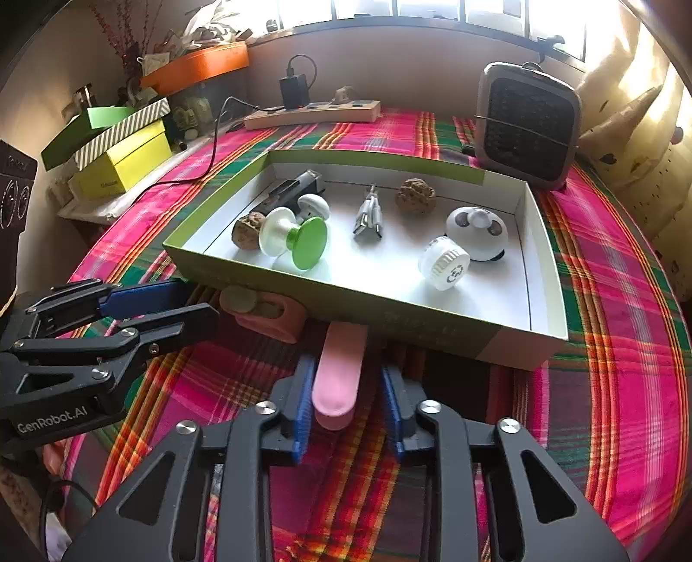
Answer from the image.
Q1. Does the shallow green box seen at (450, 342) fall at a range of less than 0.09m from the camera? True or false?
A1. False.

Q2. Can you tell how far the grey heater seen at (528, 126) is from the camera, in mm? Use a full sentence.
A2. The grey heater seen at (528, 126) is at a depth of 181mm.

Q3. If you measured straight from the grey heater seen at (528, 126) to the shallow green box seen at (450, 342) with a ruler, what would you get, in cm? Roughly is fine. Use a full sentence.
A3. The distance separating the grey heater seen at (528, 126) and the shallow green box seen at (450, 342) is roughly 24cm.

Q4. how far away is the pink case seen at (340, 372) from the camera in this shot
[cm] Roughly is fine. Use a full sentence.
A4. Along the camera's viewing axis, the pink case seen at (340, 372) is 11cm out.

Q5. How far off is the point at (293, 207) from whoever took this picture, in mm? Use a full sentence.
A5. Measured from the camera, the point at (293, 207) is 200mm away.

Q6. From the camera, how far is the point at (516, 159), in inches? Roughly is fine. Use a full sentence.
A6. From the viewpoint of this photo, the point at (516, 159) is 8in away.

